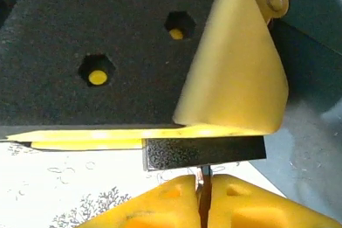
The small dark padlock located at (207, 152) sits 0.7 inches from the gripper's fingertips.
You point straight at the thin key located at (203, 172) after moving 0.0 inches to the left and 0.3 inches up.
